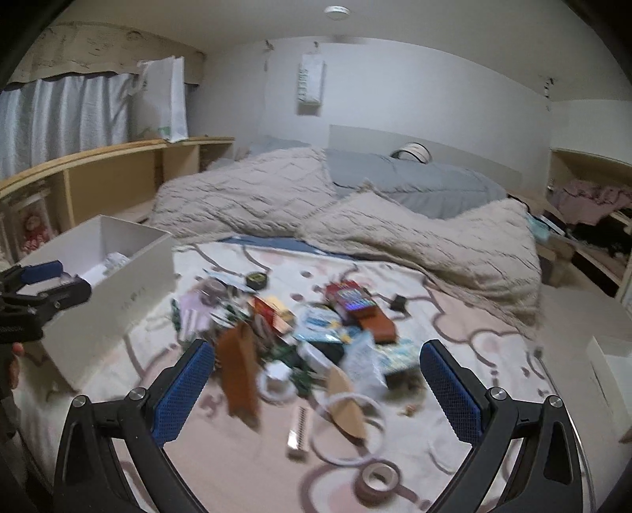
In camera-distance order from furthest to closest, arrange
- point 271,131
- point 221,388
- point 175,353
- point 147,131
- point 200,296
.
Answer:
1. point 271,131
2. point 147,131
3. point 200,296
4. point 175,353
5. point 221,388

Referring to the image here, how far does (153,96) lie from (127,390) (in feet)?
3.33

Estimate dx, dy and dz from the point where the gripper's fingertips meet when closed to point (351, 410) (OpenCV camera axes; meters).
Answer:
(0.035, 0.112, 0.101)

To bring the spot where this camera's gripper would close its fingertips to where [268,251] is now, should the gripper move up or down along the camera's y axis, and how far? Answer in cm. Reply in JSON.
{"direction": "up", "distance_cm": 8.6}

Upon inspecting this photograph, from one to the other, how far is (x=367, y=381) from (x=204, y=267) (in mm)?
432

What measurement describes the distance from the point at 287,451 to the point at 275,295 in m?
0.29

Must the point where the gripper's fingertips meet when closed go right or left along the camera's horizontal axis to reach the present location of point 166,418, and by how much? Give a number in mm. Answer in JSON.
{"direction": "left", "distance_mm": 51}

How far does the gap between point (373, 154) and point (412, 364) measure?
933 mm

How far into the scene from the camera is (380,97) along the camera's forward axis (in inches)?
39.19

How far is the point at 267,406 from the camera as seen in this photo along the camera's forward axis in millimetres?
248

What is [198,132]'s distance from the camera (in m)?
1.24

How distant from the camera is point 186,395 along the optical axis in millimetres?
75

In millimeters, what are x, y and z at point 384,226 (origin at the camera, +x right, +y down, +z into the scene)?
(176, -118, 618)

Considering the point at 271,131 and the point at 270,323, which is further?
the point at 271,131

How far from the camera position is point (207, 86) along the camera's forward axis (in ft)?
3.52

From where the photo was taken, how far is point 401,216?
2.274 feet

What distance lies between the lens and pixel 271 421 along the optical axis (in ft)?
0.76

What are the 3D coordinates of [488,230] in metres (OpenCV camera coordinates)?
(0.461, -0.113, 0.539)

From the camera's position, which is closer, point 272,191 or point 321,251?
point 321,251

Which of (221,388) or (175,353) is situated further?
(175,353)

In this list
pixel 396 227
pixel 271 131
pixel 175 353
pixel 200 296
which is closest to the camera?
pixel 175 353

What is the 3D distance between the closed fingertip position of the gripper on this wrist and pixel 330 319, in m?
0.24

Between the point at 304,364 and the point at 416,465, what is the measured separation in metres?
0.18

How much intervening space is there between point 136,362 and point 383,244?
553 mm

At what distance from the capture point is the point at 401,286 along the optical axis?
488mm

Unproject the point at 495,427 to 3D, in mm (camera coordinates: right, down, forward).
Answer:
(52, 46, 46)

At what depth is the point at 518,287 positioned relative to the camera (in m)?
0.40
